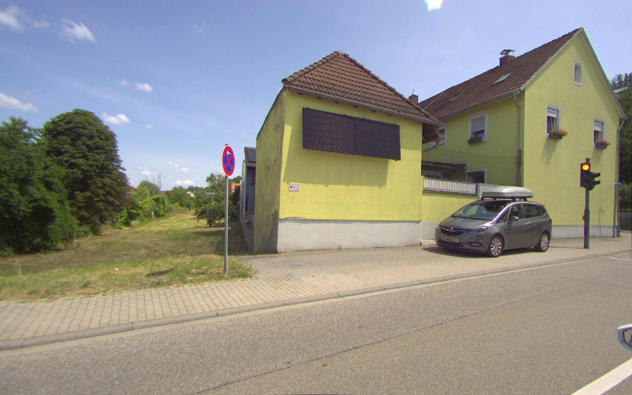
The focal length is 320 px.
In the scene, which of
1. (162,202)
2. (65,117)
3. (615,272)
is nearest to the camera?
(615,272)

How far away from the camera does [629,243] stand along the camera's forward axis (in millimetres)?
12951

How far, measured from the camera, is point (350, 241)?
9975 mm

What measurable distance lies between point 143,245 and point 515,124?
82.3ft

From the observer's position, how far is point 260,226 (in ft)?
41.1

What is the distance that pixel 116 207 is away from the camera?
40808 millimetres

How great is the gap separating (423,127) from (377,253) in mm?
5339

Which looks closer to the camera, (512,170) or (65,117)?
(512,170)

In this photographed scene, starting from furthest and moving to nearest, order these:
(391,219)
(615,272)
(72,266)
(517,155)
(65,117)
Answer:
(65,117) → (72,266) → (517,155) → (391,219) → (615,272)

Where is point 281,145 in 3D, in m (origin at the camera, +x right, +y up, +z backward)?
(-1.01, 1.45, -8.93)

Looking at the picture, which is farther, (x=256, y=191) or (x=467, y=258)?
(x=256, y=191)

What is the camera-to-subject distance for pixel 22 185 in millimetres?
18936

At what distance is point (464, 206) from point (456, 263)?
148 inches

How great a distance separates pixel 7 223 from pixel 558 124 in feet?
102

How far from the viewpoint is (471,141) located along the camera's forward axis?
16.4 m

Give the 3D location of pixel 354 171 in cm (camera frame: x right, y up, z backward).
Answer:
(112, 83, -1002)

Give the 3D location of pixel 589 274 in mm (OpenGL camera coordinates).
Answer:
(5896, -1567, -7057)

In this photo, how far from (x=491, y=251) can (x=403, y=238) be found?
2.65 metres

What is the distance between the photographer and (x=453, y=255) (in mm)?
9015

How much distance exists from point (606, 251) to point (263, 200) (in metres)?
11.9

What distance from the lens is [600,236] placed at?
14825 mm

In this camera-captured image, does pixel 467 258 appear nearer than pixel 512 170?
Yes

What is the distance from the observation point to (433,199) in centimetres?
1160
